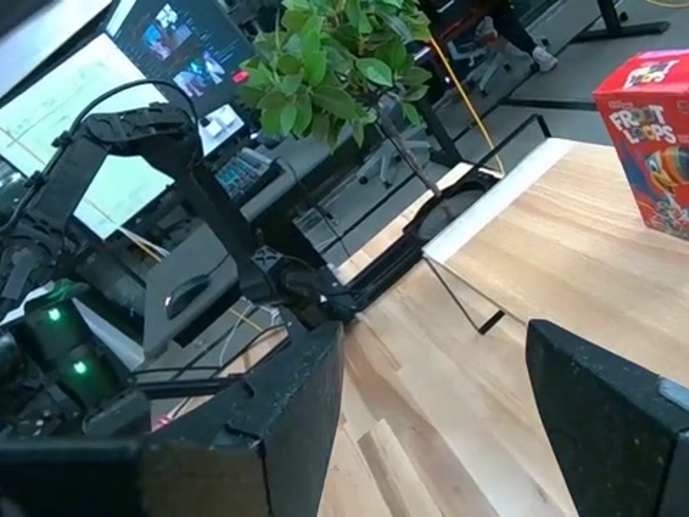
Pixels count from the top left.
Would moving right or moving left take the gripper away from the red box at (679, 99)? Left
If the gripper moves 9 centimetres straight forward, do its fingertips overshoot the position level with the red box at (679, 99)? Nope
